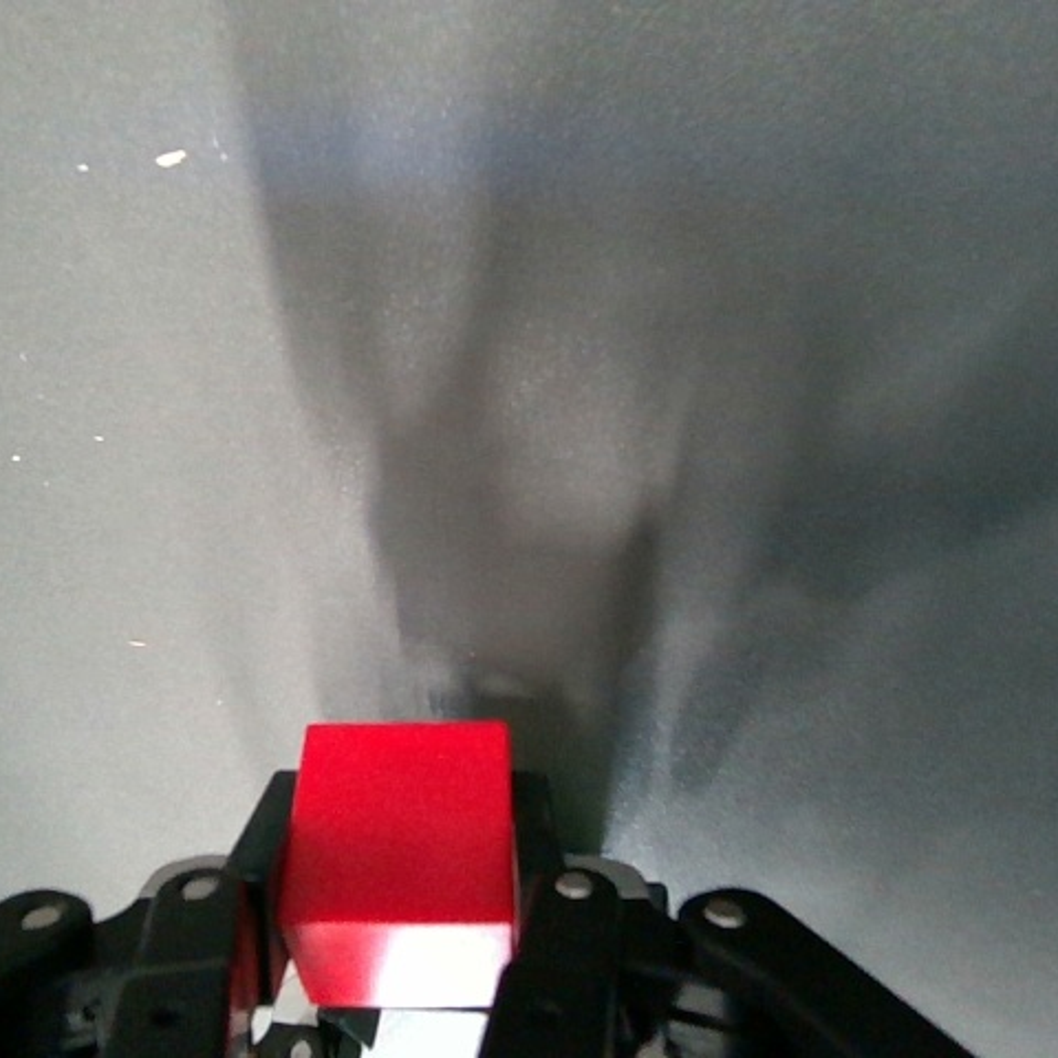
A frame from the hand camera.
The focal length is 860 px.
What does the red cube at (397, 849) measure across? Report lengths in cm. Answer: About 3.4 centimeters.
